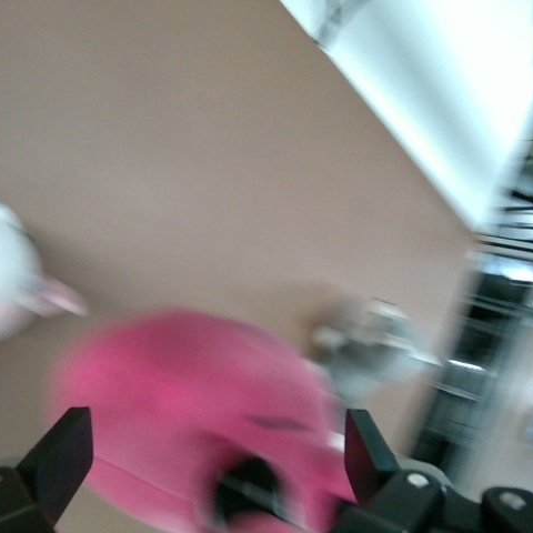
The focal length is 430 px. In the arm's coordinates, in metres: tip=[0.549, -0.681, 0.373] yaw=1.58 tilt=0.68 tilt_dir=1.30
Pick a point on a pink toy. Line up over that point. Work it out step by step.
Pink toy: at (193, 394)
Spot straight below the gripper: (55, 293)
Offset right in the image: about 0.023 m
Offset up in the image: about -0.018 m
Image right, in the arm's axes = (cos(yaw), sin(yaw)) = (cos(1.58), sin(1.58)) = (-0.009, 1.000)
Image up, in the arm's axes = (-sin(yaw), cos(yaw)) = (-1.000, -0.009)
Move = offset right * image right + offset up * image up = 0.023 * (-0.009, 1.000) + (-0.018) * (-1.000, -0.009) = (0.018, 0.023) m
Goal = tip + move = (0.549, -0.681) + (0.018, 0.023) = (0.567, -0.658) m
Length of the move = sqrt(0.018^2 + 0.023^2) = 0.029 m
Already lined up (within 0.02 m)? 0.029 >= 0.02, so no
